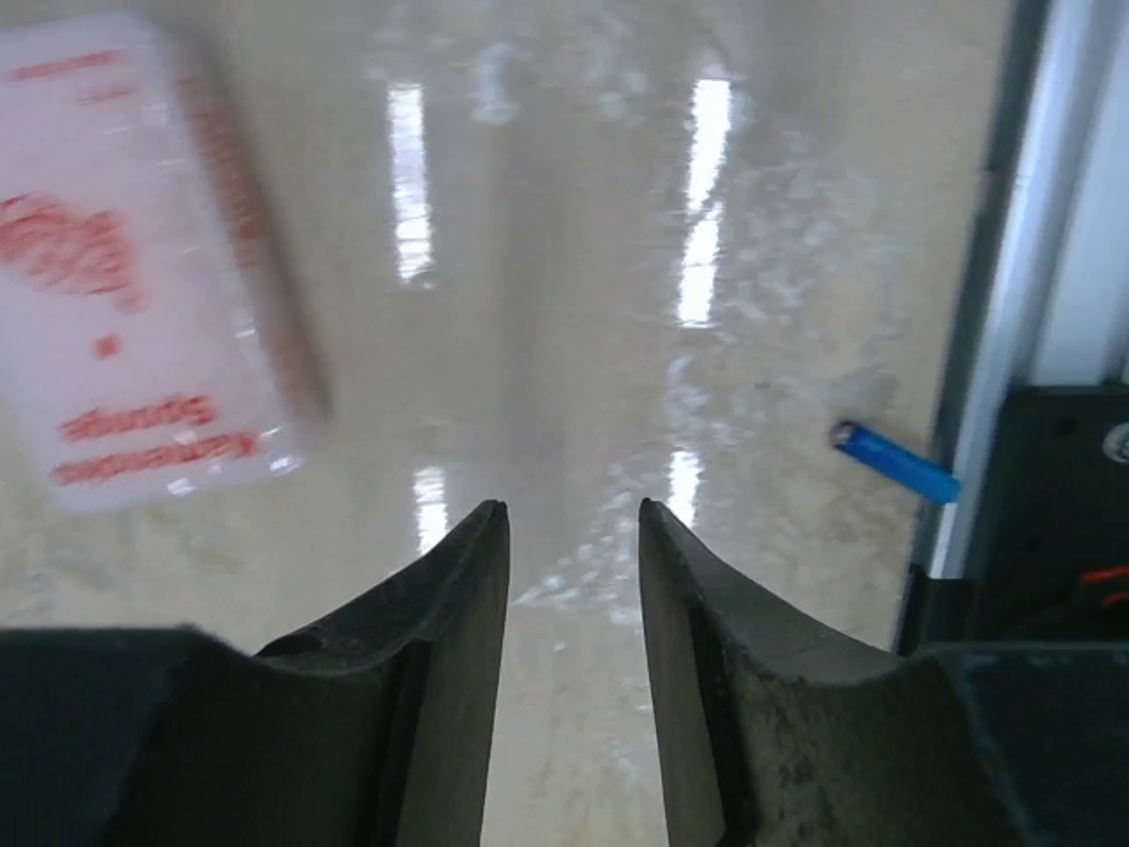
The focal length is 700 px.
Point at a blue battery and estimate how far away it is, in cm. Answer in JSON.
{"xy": [865, 445], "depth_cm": 20.9}
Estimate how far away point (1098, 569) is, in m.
0.229
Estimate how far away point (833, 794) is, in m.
0.048
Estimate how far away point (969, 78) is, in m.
0.182
